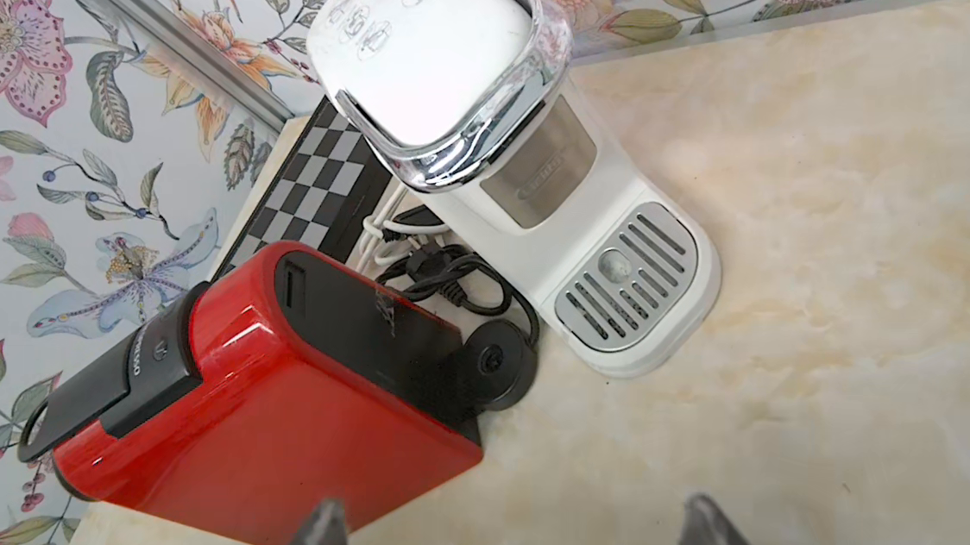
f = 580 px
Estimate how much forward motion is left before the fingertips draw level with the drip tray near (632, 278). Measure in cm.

27 centimeters

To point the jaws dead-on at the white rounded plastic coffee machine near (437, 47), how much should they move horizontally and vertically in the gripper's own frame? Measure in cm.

Left 3 centimeters, then up 4 centimeters

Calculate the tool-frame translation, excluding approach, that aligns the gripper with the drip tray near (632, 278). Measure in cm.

Right 8 centimeters, then down 13 centimeters

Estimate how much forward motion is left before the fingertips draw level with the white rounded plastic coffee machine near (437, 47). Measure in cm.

18 centimeters

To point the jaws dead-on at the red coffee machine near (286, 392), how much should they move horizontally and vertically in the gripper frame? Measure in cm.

Left 12 centimeters, then down 14 centimeters

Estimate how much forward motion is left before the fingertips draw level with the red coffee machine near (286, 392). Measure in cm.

18 centimeters

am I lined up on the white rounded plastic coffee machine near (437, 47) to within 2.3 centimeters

No

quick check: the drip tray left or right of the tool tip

Right

